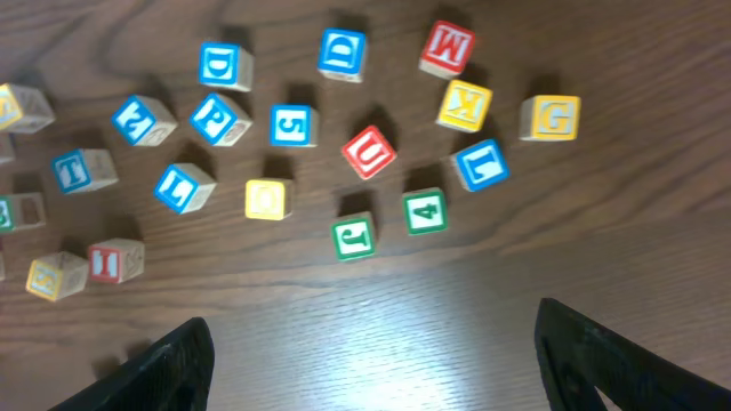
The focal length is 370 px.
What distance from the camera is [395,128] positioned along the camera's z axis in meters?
0.304

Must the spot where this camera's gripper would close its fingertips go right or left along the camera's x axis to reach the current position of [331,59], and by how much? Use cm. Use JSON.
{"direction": "left", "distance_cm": 2.2}

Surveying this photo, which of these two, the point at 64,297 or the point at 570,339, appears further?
the point at 64,297

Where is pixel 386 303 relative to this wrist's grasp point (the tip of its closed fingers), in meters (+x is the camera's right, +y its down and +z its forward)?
(0.022, 0.052, 0.228)

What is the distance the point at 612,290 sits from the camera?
30.0cm

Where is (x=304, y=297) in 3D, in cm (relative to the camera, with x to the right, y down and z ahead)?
(-5.1, 8.4, 33.0)

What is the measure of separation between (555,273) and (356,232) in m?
0.168

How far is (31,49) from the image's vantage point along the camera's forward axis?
0.330m

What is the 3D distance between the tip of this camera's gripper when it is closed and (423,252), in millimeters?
225

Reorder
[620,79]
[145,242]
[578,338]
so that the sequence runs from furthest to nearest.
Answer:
1. [145,242]
2. [620,79]
3. [578,338]

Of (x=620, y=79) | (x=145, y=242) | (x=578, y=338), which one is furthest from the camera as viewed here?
(x=145, y=242)

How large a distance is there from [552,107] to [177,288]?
0.349 m

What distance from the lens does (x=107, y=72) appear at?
1.066 feet

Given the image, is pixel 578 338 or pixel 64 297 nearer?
pixel 578 338

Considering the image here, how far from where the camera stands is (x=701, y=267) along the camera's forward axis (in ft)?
0.952

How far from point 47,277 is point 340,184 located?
27.1 cm

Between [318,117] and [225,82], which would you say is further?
[318,117]

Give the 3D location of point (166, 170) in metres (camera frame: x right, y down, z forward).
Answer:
(-0.158, -0.027, 0.298)

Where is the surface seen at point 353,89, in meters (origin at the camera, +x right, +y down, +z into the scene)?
(-0.007, -0.093, 0.303)

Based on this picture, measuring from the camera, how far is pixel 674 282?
0.294 metres

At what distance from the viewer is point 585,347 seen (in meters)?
0.073

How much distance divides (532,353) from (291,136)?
0.269m

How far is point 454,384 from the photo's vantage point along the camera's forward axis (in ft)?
1.064

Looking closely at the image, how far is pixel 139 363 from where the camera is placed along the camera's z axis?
7.1 cm

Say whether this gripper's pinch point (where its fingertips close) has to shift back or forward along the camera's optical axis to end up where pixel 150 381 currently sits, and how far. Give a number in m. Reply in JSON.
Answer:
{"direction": "back", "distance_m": 0.025}

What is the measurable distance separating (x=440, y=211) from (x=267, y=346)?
0.661 ft

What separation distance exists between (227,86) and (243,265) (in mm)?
154
